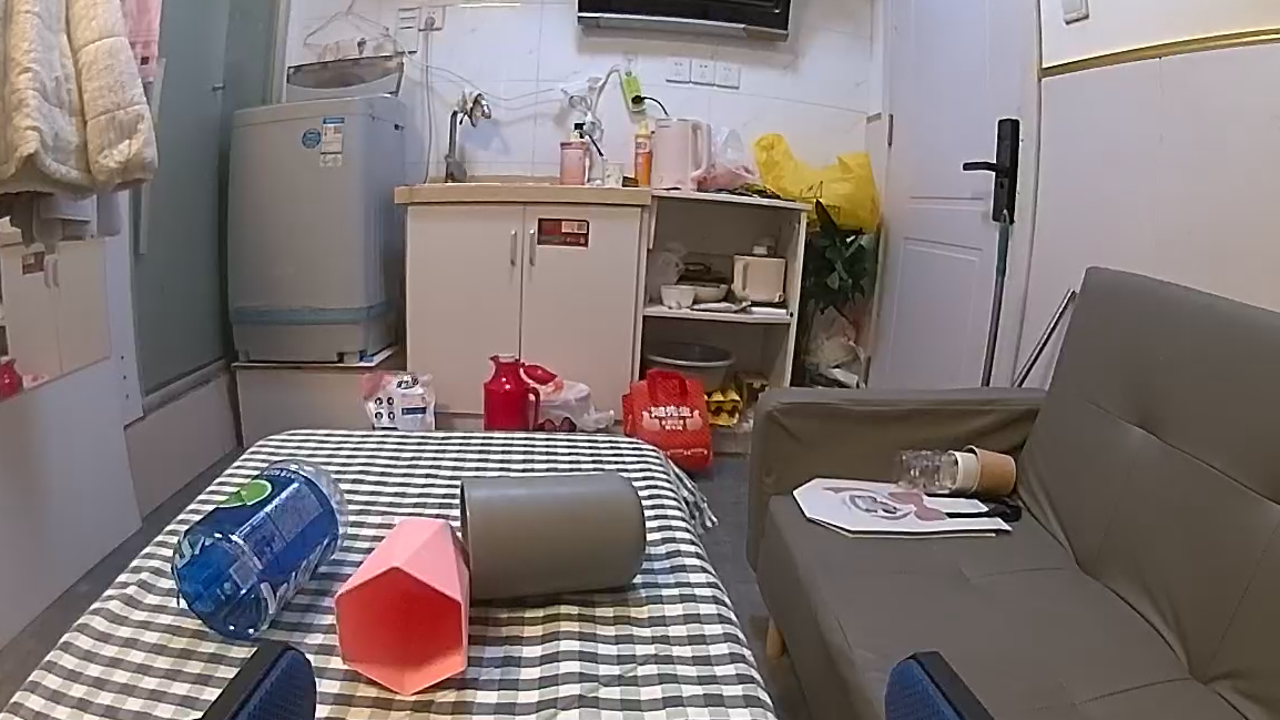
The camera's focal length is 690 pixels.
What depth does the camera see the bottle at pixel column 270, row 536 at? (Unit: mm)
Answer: 334 millimetres
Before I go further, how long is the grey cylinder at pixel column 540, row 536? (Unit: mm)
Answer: 101 millimetres
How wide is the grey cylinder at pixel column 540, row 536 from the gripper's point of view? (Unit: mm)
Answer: 68 millimetres
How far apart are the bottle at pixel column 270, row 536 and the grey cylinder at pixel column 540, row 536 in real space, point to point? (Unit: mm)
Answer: 149 millimetres
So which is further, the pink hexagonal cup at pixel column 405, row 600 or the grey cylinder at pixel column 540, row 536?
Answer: the grey cylinder
